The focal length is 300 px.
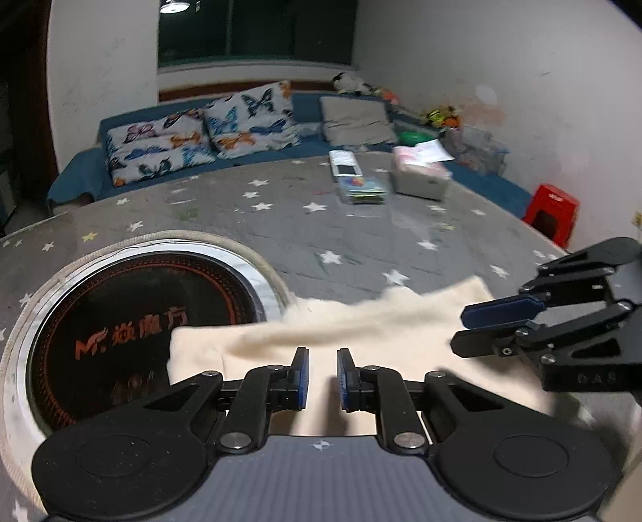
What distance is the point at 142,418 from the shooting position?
60 millimetres

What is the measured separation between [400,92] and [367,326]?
2.858m

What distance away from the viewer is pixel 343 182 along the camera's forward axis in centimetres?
43.6

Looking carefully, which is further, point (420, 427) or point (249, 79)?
point (249, 79)

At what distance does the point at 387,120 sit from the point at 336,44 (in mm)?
1243

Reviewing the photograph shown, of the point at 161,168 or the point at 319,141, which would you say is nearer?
the point at 161,168

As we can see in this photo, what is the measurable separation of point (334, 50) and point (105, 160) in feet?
8.295

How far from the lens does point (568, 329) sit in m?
0.107

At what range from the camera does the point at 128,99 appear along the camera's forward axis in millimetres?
1328

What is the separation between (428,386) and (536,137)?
2237 mm

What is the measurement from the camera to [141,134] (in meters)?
1.339

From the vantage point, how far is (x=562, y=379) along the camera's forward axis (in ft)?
0.324

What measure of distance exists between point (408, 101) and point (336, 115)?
32.93 inches

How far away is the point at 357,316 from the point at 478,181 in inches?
70.32

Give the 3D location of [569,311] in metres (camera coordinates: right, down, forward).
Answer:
(0.300, 0.035, 0.270)

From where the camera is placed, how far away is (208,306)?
0.810 ft

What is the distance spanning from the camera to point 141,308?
0.235 m

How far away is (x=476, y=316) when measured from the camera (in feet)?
0.616

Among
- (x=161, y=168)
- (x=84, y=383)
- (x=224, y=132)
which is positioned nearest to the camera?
(x=84, y=383)

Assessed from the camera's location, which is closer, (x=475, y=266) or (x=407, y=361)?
(x=407, y=361)

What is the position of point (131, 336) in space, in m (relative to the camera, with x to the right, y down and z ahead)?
(-0.159, 0.045, 0.210)

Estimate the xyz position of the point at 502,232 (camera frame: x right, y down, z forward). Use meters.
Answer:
(0.283, -0.079, 0.404)

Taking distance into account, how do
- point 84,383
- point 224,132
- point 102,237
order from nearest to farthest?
point 84,383
point 102,237
point 224,132
